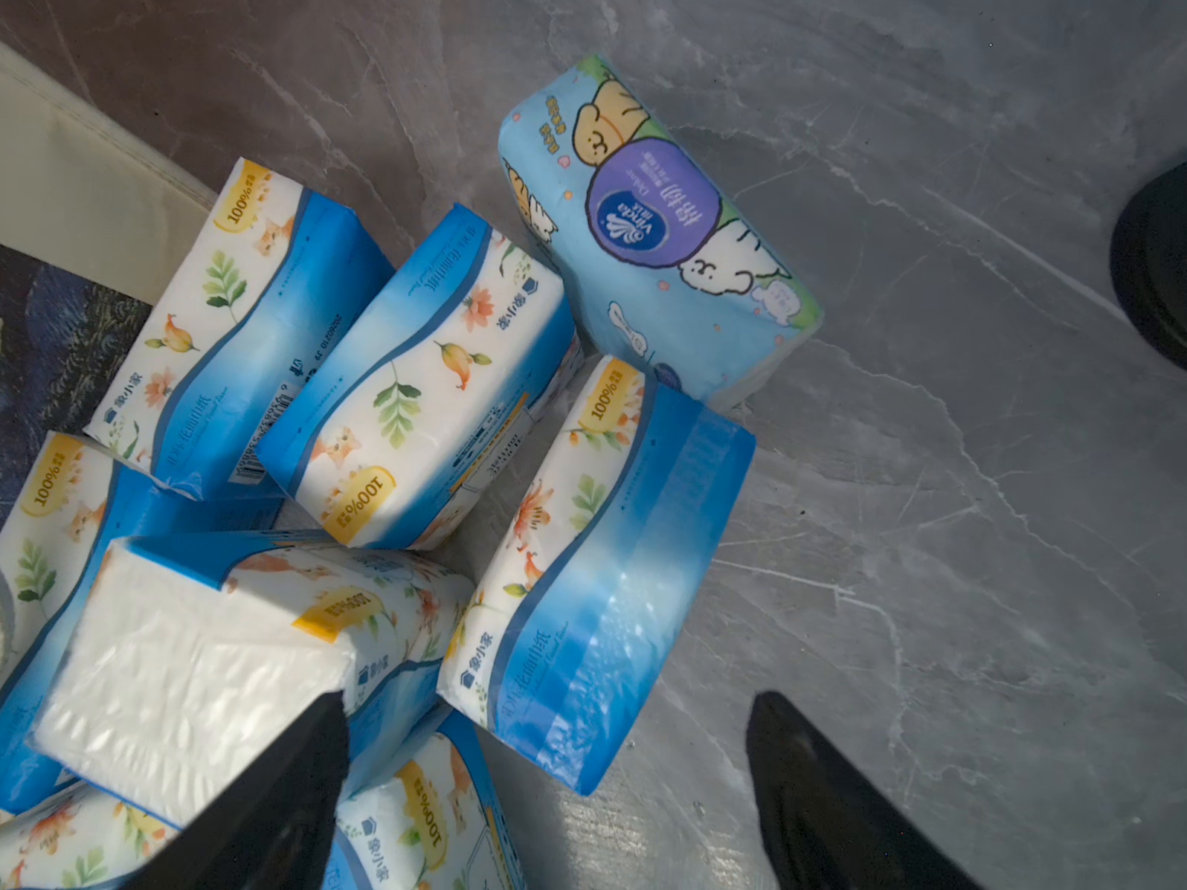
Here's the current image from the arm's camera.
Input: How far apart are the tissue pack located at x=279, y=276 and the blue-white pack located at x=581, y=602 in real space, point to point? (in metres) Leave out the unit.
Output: 0.179
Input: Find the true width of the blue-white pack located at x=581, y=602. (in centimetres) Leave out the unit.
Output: 6.8
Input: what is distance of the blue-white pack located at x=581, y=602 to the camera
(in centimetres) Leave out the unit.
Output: 17.8
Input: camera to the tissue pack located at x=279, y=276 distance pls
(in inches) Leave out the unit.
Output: 8.5
